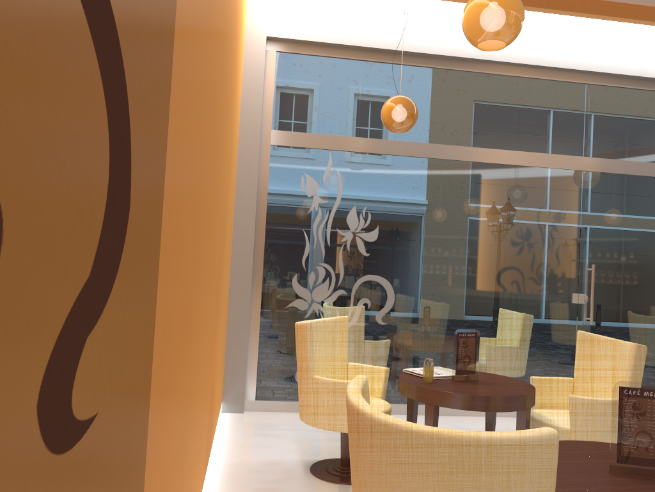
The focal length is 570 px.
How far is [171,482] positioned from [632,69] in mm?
5999

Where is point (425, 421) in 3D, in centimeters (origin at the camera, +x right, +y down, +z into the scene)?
(59, 105, 342)

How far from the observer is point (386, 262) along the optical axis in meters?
5.49

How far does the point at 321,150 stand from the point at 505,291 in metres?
2.29

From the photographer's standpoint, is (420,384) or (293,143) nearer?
(420,384)

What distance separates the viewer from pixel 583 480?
198 cm

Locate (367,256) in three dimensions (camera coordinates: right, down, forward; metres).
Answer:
(0.39, 0.10, 5.47)

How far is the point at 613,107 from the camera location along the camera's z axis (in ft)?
19.2

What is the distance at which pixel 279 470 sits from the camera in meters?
3.79

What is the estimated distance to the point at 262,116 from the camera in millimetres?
5364

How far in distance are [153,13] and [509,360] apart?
209 inches

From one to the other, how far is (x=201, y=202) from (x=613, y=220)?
16.6 ft

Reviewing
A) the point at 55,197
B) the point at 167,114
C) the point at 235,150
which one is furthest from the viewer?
the point at 235,150

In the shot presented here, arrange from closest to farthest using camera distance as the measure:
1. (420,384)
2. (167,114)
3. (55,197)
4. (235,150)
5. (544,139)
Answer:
(55,197) → (167,114) → (420,384) → (235,150) → (544,139)

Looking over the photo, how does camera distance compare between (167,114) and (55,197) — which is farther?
(167,114)

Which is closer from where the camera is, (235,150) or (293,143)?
(235,150)

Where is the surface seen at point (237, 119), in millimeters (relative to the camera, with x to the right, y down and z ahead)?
(-763, -1072, 4815)

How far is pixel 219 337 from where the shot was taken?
394 centimetres

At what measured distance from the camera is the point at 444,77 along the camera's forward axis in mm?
5623

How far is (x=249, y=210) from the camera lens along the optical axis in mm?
5246

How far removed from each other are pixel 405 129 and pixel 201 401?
9.05ft

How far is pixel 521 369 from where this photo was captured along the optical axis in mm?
5632

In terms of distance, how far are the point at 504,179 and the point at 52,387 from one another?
218 inches
